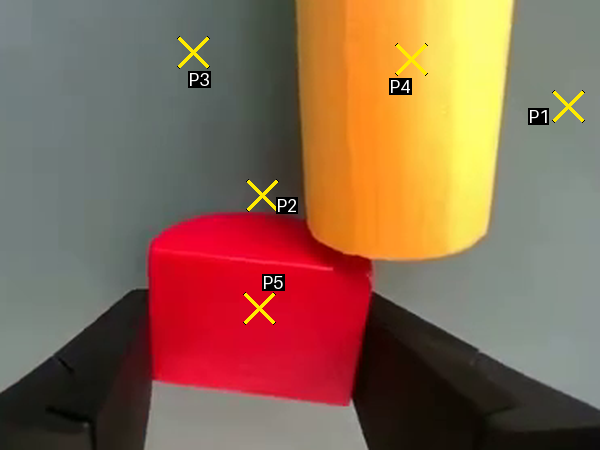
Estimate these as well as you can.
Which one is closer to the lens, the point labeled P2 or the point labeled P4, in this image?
point labeled P4
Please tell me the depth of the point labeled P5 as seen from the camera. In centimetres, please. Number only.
9.2
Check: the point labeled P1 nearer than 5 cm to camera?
nope
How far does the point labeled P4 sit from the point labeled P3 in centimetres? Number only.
4.1
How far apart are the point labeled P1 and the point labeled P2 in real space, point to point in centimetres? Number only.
5.8
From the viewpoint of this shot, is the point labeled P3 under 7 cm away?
nope
